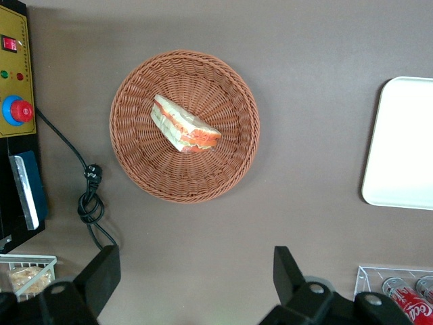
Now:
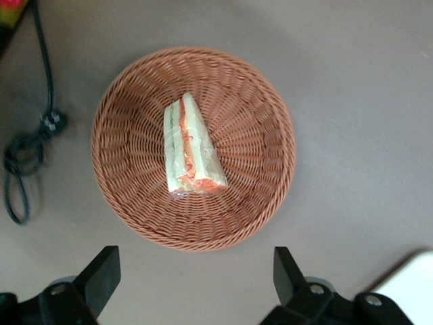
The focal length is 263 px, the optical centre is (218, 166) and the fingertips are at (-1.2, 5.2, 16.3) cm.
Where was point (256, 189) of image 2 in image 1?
[240, 141]
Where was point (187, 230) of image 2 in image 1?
[198, 187]
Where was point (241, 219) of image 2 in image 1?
[235, 166]
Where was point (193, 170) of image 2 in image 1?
[185, 129]
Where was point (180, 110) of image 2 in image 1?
[158, 106]
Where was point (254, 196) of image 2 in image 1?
[240, 146]
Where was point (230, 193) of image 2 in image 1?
[220, 150]
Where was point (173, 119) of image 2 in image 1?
[158, 115]
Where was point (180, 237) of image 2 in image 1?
[194, 194]
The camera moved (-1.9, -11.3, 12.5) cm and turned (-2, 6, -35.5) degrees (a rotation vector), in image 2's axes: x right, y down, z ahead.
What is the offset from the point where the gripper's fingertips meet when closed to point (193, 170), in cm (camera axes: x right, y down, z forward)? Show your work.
Match in image 1: (185, 129)
Lens distortion: small
Without the rotation = (185, 129) rotated by (2, -6, 35.5) degrees = (189, 99)
Disparity in y = 99 − 170 = -71 px
Pixels from centre = 99 − 166 = -67 px
Depth = (focal length × move down − pixels from centre × move ahead) ÷ disparity = (263 × (-11.3) − (-67) × 12.5) ÷ (-71) = (-2971.9 − (-837.5)) ÷ (-71) = -2134.4 ÷ (-71) = 30.1 cm
Right of the camera ≈ -2.8 cm
Down from the camera ≈ 0.6 cm
From the fingertips = (right, down, depth) − fingertips = (-2.8, 0.6, 30.1) − (-1.2, 5.2, 16.3) = (-1.6, -4.6, 13.8) cm
Between the fingers? no
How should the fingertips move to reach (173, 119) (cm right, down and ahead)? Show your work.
Match in image 1: (158, 115)
Lens distortion: small
Without the rotation = (158, 115) rotated by (2, -6, 35.5) degrees = (175, 70)
Disparity in y = 70 − 119 = -49 px
Pixels from centre = 70 − 166 = -96 px
Depth = (focal length × move down − pixels from centre × move ahead) ÷ disparity = (263 × (-11.3) − (-96) × 12.5) ÷ (-49) = (-2971.9 − (-1200)) ÷ (-49) = -1771.9 ÷ (-49) = 36.2 cm
Right of the camera = (x − centre x) × depth ÷ focal length = (173 − 218) × 36.2 ÷ 263 = -6.2 cm
Down from the camera = (y − centre y) × depth ÷ focal length = (119 − 166) × 36.2 ÷ 263 = -6.5 cm
From the fingertips = (right, down, depth) − fingertips = (-6.2, -6.5, 36.2) − (-1.2, 5.2, 16.3) = (-5.0, -11.7, 19.9) cm
Between the fingers? no
